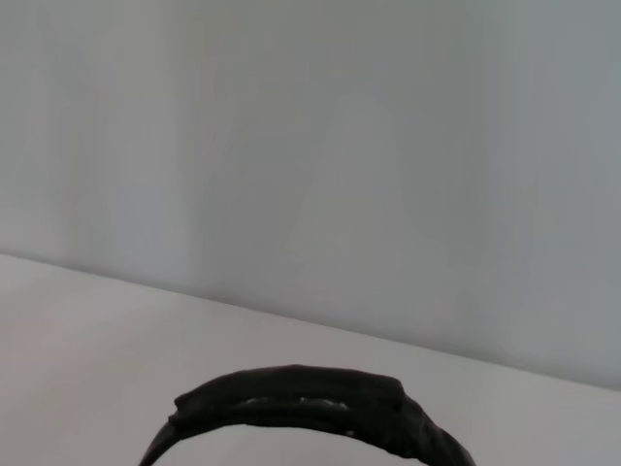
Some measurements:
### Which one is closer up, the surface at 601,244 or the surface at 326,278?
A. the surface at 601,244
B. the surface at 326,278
A.

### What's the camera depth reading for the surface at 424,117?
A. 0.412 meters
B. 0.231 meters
A.

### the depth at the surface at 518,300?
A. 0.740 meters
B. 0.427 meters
B.

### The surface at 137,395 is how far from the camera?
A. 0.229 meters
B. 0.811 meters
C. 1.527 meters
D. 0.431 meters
D.

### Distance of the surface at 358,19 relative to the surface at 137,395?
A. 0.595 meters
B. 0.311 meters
B.

